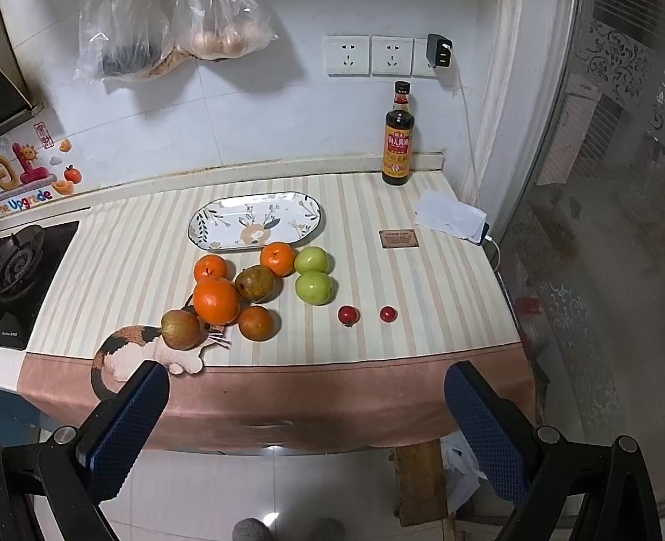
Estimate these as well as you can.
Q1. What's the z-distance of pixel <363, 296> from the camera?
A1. Its depth is about 59.2cm.

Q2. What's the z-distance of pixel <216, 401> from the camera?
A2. Its depth is about 46.8cm.

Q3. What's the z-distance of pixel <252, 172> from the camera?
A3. Its depth is about 79.3cm.

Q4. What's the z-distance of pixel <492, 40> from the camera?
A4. Its depth is about 49.8cm.

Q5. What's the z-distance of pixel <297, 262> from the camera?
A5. Its depth is about 59.6cm.

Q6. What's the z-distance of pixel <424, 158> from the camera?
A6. Its depth is about 80.6cm.

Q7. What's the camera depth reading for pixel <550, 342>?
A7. Approximately 62.2cm.

